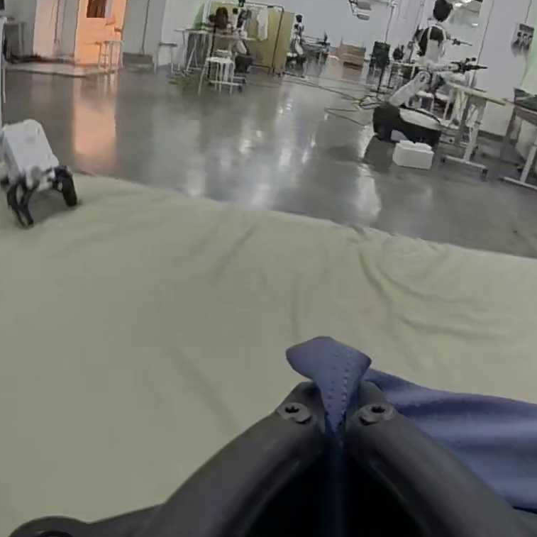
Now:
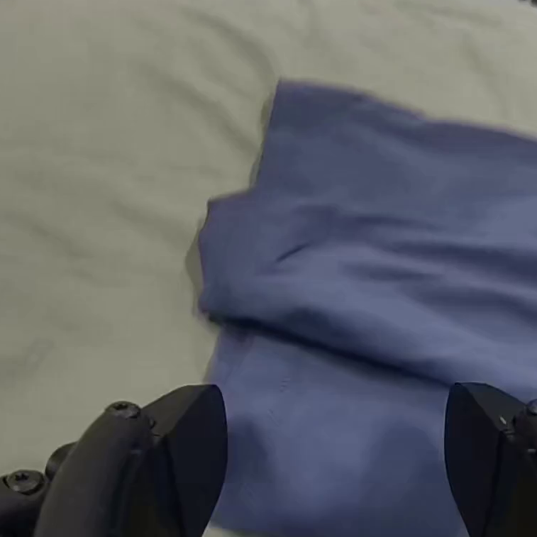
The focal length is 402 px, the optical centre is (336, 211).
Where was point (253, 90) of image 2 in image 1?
hidden
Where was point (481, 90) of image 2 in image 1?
hidden
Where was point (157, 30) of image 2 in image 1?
[160, 402]
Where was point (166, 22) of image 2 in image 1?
[167, 387]
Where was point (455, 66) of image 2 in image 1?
hidden
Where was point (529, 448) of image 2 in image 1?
on the gripper
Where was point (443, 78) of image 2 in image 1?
hidden
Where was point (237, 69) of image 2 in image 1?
hidden
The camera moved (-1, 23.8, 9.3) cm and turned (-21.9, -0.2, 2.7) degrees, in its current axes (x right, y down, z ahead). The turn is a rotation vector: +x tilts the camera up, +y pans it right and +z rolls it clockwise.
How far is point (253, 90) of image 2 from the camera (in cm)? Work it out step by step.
Same point in image 1: hidden, so can't triangulate
Depth by eye ≈ 27.7 cm
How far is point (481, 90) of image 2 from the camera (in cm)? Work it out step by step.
Same point in image 1: hidden, so can't triangulate
Depth by eye ≈ 34.9 cm
